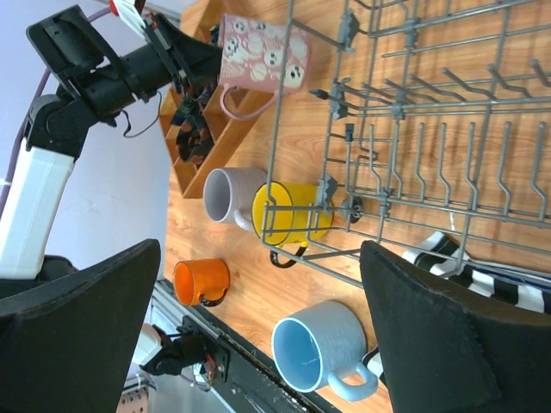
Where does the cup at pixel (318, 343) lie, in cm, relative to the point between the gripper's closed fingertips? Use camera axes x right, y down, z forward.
(6.1, 14.6, 24.6)
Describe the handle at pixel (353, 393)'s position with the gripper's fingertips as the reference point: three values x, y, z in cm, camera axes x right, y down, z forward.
(9.8, 19.5, 22.7)
